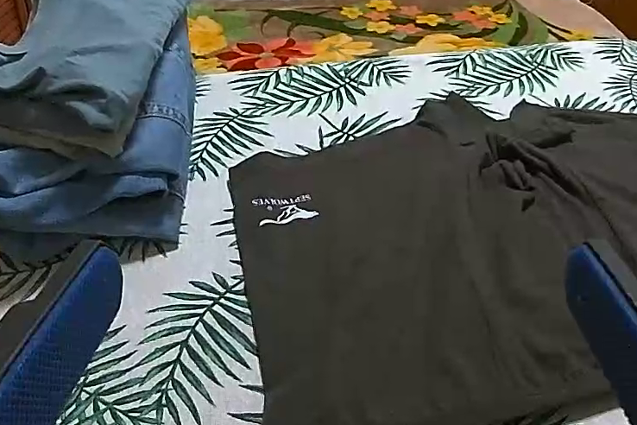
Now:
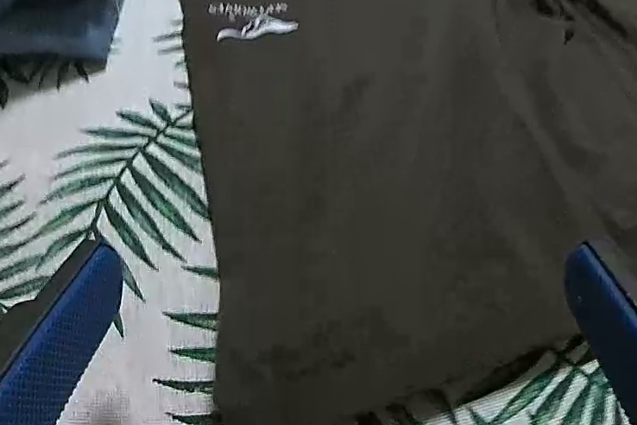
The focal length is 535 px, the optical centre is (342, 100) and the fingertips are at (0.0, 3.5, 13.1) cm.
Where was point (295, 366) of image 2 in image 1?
out of view
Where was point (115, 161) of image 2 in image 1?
[190, 316]
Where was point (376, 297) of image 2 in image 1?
[364, 397]
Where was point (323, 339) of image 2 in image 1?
[326, 422]
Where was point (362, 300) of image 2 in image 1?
[354, 398]
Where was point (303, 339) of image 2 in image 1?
[314, 422]
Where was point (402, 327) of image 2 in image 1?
[378, 417]
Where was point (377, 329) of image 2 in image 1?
[361, 417]
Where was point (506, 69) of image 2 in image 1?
[470, 238]
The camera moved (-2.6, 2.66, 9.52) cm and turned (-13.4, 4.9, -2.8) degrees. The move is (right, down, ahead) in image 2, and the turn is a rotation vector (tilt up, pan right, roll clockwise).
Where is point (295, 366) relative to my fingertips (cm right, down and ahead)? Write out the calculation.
Match in image 1: out of view, so can't triangulate
Depth by eye ≈ 13.1 cm
Right of the camera ≈ -1.3 cm
Down from the camera ≈ 7.1 cm
Offset = (right, down, depth) - fingertips = (-1.3, 7.1, 13.1) - (0.0, 3.5, 13.1) = (-1.3, 3.6, 0.0) cm
Between the fingers? no
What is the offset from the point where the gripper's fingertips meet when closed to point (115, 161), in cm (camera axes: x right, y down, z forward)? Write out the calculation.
Match in image 1: (190, 316)
Lens distortion: too large to triangulate
Depth by eye ≈ 19.3 cm
Right of the camera ≈ -8.8 cm
Down from the camera ≈ 2.4 cm
Offset = (right, down, depth) - fingertips = (-8.8, 2.4, 19.3) - (0.0, 3.5, 13.1) = (-8.8, -1.1, 6.2) cm
Between the fingers? no
